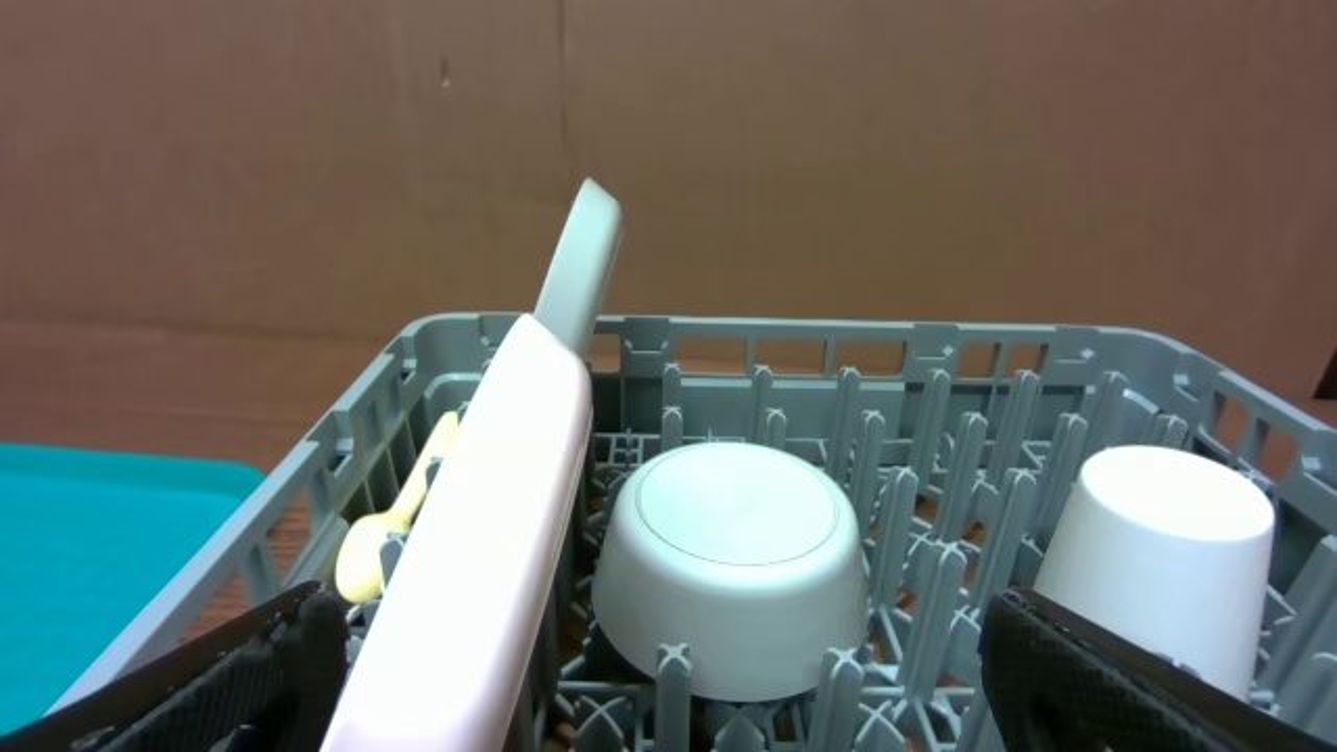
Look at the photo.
> Tell me if the bowl at (x=732, y=575) would slide into a 20cm opening without touching the sides.
yes
> Which of the two, the bowl at (x=732, y=575) or the teal tray at (x=109, y=514), is further from the camera?
teal tray
> Please report the distance between the lens and the yellow utensil at (x=360, y=577). Measure in cm. Number only.
30.7
